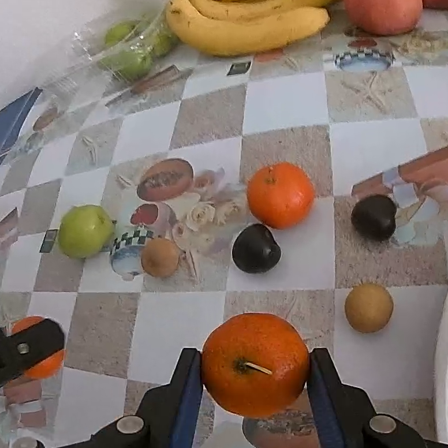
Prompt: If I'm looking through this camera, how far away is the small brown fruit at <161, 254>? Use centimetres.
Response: 22.4 cm.

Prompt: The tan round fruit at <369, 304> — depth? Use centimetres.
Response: 16.8 cm.

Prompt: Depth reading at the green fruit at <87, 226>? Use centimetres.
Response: 24.5 cm.

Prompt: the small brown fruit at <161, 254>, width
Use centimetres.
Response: 2.5 cm.

